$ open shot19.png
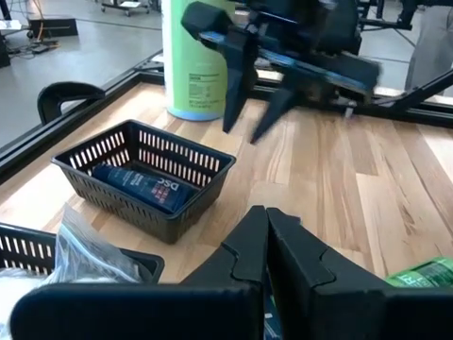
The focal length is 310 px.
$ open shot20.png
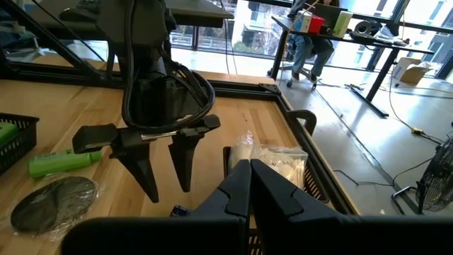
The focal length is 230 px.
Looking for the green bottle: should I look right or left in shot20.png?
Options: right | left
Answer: left
